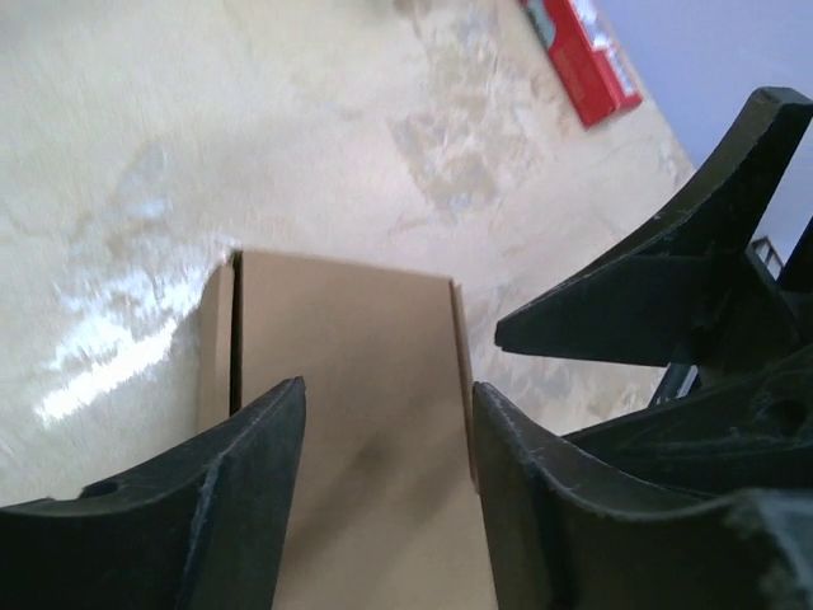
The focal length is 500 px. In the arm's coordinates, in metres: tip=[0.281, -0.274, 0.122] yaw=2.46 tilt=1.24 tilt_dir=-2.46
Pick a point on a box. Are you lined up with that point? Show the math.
Box: pixel (582, 50)
Spot straight below the gripper: (323, 412)
Gap right in the image ≈ 0.236 m
Gap up in the image ≈ 0.341 m
Image right, in the arm's axes = (cos(yaw), sin(yaw)) = (cos(2.46), sin(2.46)) = (-0.777, 0.630)
Image up, in the arm's axes = (-sin(yaw), cos(yaw)) = (-0.630, -0.777)
Move = gap right · image right + gap up · image up = 0.236 · (-0.777, 0.630) + 0.341 · (-0.630, -0.777) = (-0.398, -0.116) m
Goal = tip + move = (0.281, -0.274) + (-0.398, -0.116) = (-0.117, -0.390) m
Length of the move = √((-0.398)² + (-0.116)²) = 0.415 m
Lined up (within 0.02 m)? 0.415 ≥ 0.02, so no
